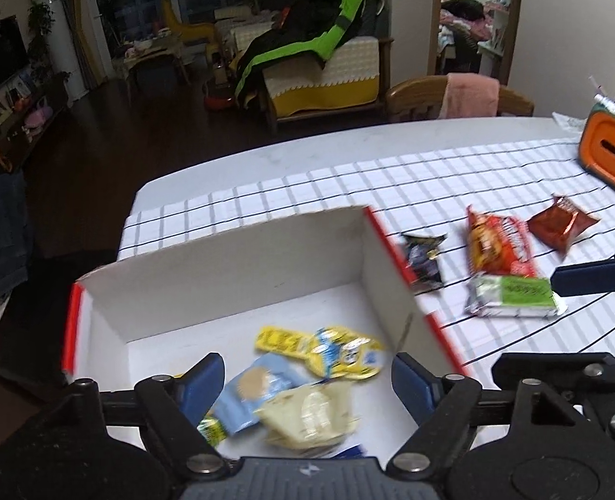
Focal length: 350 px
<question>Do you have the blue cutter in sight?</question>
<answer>No.</answer>
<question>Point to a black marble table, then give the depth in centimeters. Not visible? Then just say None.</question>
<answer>None</answer>
<question>Can you tell me which is farther away, point <237, 445> or the table near <453, 167>? Not visible? Then just say None.</question>
<answer>The table near <453, 167>.</answer>
